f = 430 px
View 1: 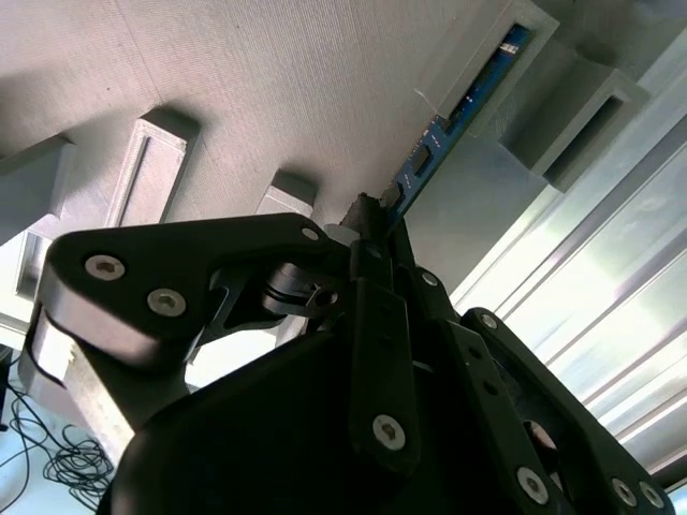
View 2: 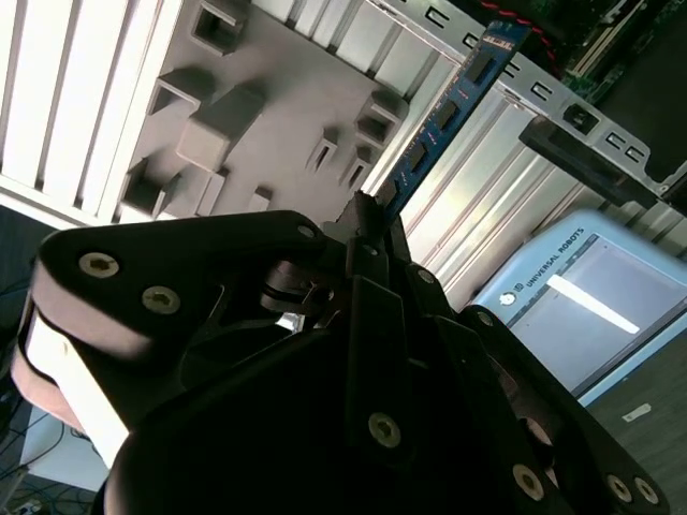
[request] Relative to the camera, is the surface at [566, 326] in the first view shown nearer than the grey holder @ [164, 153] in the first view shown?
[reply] no
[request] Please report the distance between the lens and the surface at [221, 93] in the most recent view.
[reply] 37.6 centimetres
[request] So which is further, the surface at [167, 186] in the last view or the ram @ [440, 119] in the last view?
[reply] the surface at [167, 186] in the last view
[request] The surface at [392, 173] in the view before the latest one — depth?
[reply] 15.6 centimetres
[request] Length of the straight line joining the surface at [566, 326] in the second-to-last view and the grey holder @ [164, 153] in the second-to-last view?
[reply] 18.9 centimetres
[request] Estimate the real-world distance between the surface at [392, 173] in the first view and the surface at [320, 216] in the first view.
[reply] 3.2 centimetres
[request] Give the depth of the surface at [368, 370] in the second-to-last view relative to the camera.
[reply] 7.6 centimetres
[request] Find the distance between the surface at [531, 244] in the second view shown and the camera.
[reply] 42.9 centimetres
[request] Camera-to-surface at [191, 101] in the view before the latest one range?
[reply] 14.3 centimetres
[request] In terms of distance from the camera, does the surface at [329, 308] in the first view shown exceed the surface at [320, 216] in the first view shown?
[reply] no
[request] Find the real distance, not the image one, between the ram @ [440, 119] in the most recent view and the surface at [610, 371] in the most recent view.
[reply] 52.9 centimetres
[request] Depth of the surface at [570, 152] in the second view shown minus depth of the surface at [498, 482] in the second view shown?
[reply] 19.5 centimetres
